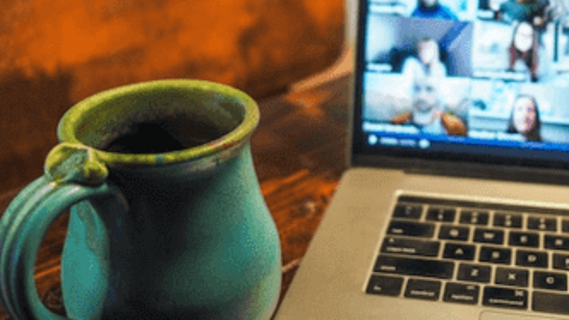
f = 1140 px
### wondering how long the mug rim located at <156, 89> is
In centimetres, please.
~8.5 centimetres.

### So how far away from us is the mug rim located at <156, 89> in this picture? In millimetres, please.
~529 millimetres.

